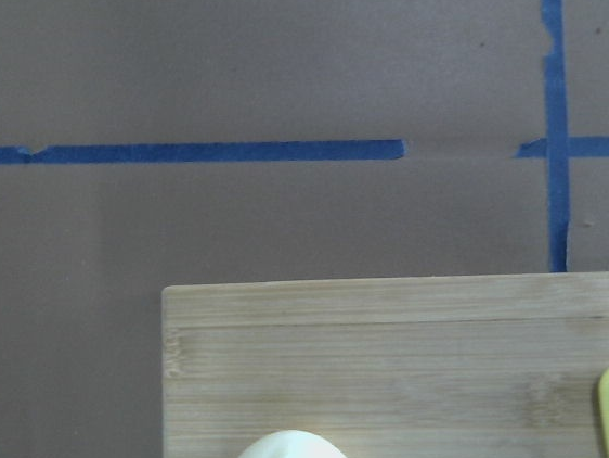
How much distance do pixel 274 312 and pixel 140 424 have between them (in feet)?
0.303

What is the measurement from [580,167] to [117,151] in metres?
0.232

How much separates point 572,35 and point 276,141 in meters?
0.155

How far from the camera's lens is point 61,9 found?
27.2 cm

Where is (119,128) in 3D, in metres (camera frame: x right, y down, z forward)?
(-0.097, -0.053, 0.263)

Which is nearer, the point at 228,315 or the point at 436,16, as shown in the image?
the point at 228,315

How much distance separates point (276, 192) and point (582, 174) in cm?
14.8

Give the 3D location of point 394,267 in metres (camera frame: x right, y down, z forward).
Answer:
(0.044, 0.019, 0.245)

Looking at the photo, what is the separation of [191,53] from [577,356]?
235 millimetres

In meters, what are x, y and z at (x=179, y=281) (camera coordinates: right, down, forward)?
(-0.064, 0.027, 0.253)

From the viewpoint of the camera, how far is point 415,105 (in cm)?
25.2

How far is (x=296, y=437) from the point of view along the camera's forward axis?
0.686 feet

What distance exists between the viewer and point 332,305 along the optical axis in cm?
22.9

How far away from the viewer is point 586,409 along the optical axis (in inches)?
8.45

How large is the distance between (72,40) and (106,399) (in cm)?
19.0

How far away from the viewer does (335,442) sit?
0.730 ft

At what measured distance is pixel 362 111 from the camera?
0.254m

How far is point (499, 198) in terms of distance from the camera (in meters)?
0.245

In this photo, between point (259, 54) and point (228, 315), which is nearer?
point (228, 315)

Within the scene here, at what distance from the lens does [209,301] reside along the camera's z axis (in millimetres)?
234

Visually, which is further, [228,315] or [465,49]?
[465,49]
